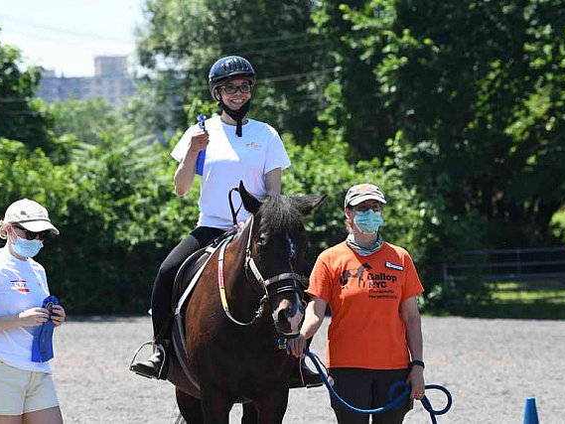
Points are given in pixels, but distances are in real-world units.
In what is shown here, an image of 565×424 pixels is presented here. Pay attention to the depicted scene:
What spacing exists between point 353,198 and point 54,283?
32795 mm

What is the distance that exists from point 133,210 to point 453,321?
8.65 m

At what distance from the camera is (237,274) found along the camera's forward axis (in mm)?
11483

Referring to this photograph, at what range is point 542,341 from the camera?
1301 inches

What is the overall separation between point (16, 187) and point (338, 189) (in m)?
6.86

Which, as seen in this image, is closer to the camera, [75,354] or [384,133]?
[75,354]

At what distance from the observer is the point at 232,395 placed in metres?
11.8

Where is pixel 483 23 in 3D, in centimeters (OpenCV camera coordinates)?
(439, -412, 4402)

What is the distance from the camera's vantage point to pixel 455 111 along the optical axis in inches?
1732

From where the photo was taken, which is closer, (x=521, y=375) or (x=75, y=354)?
(x=521, y=375)

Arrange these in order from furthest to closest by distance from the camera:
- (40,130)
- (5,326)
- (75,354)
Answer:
(40,130)
(75,354)
(5,326)

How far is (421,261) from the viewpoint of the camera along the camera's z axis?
42388mm

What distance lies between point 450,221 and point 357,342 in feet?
103

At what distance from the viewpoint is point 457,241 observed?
43.0m

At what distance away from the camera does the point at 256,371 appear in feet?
37.9

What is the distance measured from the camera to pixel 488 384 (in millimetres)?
23213

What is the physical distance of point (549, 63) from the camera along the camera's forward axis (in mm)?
44869

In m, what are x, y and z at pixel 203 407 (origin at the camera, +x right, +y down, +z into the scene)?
(-0.47, 1.16, 11.98)

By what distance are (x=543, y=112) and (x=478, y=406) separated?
29640 mm

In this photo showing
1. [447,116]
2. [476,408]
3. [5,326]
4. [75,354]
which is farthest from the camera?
[447,116]

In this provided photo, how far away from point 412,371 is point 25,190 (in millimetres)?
32503

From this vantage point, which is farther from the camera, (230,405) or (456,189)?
(456,189)

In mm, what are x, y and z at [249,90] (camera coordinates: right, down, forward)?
(-215, -794, 13195)
